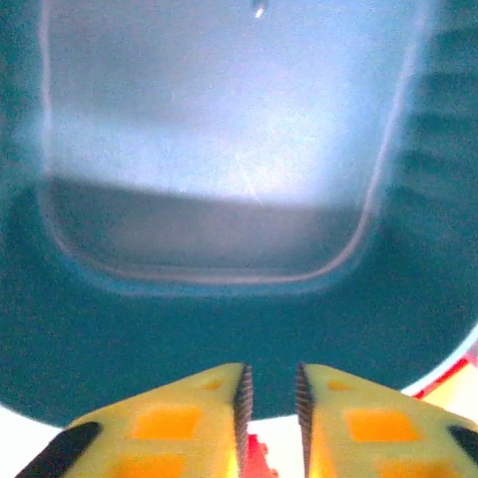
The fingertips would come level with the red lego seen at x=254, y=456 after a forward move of 0.06 metres.
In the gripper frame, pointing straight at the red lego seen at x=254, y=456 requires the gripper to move down.
